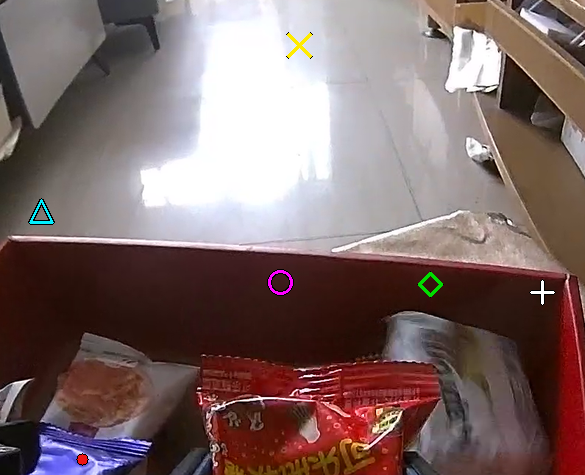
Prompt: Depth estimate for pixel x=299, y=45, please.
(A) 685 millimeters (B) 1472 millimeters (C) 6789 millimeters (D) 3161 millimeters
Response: (B) 1472 millimeters

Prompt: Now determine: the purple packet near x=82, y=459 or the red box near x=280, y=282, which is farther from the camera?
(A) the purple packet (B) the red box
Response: (B) the red box

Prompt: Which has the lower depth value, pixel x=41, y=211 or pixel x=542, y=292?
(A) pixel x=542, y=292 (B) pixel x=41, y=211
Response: (A) pixel x=542, y=292

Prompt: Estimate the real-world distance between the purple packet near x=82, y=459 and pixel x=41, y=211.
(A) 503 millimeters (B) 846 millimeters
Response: (B) 846 millimeters

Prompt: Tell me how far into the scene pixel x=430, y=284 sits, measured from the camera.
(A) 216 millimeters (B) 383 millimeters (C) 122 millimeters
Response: (A) 216 millimeters

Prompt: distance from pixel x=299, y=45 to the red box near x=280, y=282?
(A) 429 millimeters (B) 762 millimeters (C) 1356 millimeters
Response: (C) 1356 millimeters

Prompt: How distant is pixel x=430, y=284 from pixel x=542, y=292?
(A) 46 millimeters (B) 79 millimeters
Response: (A) 46 millimeters

